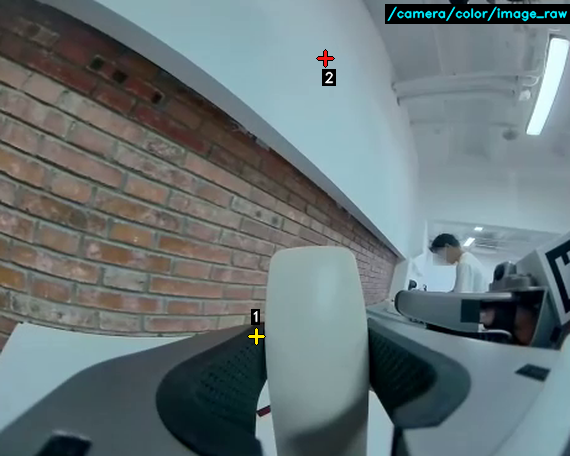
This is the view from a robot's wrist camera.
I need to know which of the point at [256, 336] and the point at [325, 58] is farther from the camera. the point at [325, 58]
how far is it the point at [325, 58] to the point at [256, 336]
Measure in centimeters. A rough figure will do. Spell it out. ninety-seven centimetres
